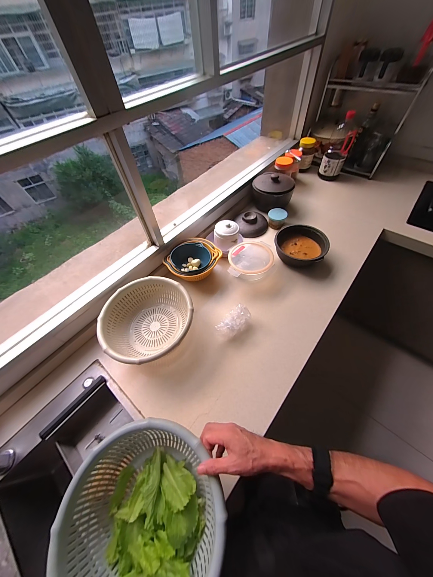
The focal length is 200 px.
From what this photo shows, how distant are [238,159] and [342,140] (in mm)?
558

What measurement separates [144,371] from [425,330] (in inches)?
64.25

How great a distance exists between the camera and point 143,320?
0.703 m

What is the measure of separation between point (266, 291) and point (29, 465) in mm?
900

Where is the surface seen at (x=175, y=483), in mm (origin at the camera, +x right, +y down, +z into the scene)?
(-81, 387, 398)

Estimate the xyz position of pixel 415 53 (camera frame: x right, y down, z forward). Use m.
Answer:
(0.898, -1.062, 0.902)

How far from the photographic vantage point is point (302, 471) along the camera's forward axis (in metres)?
0.322

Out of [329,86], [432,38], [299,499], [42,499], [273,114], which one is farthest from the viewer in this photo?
[273,114]

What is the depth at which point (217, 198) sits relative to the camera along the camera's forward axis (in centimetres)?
90.7

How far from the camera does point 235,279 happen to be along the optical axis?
79.8 cm

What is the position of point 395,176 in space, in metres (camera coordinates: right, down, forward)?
(1.083, -0.675, 1.208)

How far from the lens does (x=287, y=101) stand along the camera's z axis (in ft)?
3.825

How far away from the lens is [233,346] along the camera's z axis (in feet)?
2.091

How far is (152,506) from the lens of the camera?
0.381 metres

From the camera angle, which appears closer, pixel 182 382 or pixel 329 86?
pixel 182 382

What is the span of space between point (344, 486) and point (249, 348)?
357 millimetres

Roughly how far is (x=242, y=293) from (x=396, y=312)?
122.3 cm

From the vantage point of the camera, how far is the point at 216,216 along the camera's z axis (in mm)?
922

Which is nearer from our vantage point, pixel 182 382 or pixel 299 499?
pixel 299 499

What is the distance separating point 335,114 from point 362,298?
1.190 m

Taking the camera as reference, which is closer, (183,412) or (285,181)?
(183,412)

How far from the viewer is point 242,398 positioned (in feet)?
1.822

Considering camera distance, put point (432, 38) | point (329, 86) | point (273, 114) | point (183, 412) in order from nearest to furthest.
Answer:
1. point (183, 412)
2. point (432, 38)
3. point (329, 86)
4. point (273, 114)
